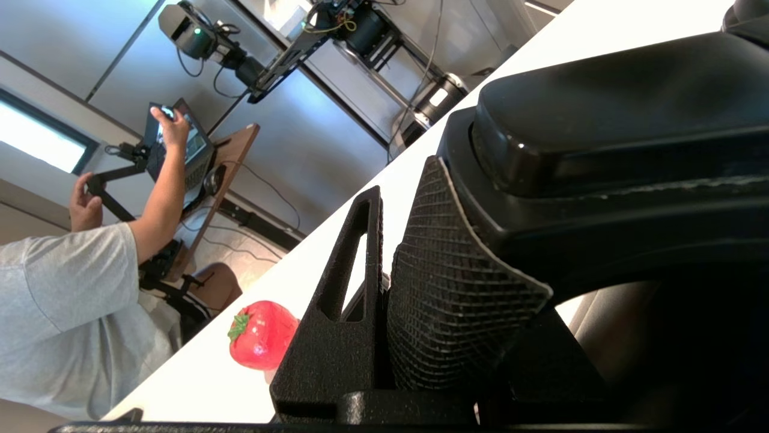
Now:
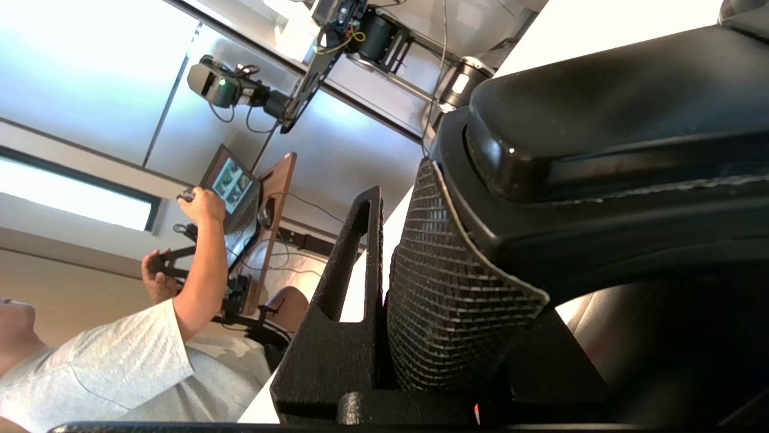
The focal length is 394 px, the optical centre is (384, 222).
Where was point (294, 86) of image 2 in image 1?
[272, 59]
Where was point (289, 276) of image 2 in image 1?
[223, 253]
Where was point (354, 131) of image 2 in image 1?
[323, 120]
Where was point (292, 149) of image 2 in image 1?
[256, 121]
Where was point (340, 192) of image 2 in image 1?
[297, 178]
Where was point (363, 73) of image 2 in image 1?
[346, 63]
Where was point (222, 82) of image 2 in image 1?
[197, 30]
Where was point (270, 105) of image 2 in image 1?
[243, 70]
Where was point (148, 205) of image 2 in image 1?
[82, 149]
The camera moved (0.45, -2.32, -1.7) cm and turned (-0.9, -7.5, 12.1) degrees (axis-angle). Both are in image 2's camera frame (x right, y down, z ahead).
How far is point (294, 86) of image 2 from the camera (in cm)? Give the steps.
In image 1: (272, 59)
Lens distortion: small
Corrected for the turn = (272, 59) rotated by (0.9, 7.5, -12.1) degrees = (294, 78)
Parallax in y = 78 - 86 = -8 px, too small to triangulate
Estimated depth ≈ 143.8 cm
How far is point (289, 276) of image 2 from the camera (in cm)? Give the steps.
In image 1: (223, 253)
Lens distortion: small
Corrected for the turn = (223, 253) rotated by (0.9, 7.5, -12.1) degrees = (289, 272)
Parallax in y = 272 - 276 = -4 px, too small to triangulate
Estimated depth ≈ 168.4 cm
